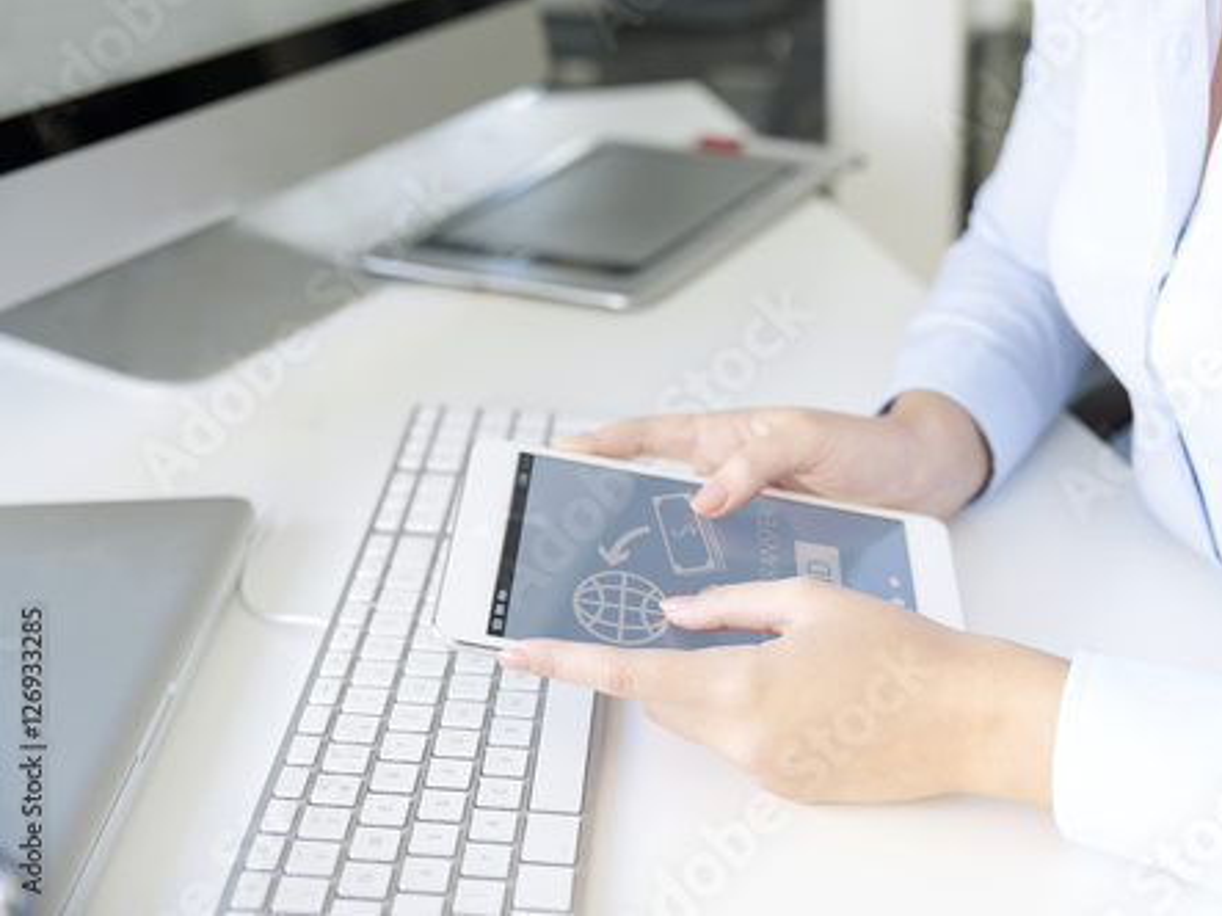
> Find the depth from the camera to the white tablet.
roughly 731 millimetres
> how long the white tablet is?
roughly 190 millimetres
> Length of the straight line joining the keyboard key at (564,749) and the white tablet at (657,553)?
roughly 87 millimetres
